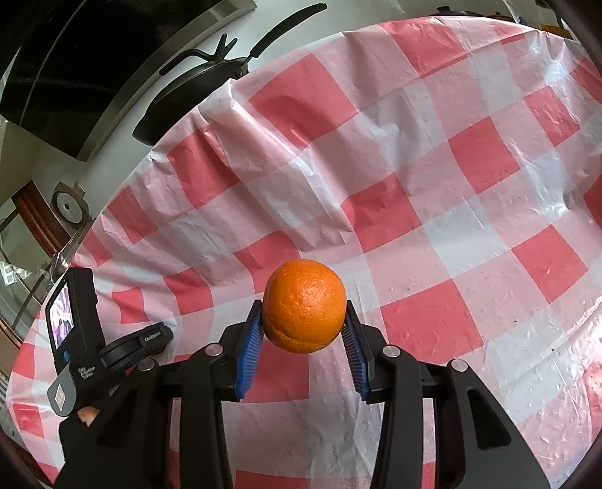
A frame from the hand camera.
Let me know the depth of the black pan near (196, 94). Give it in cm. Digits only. 32.5
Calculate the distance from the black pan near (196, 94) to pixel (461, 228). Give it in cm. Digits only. 45.4
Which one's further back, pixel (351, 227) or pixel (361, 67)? pixel (351, 227)
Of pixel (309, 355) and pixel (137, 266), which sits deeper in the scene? pixel (137, 266)
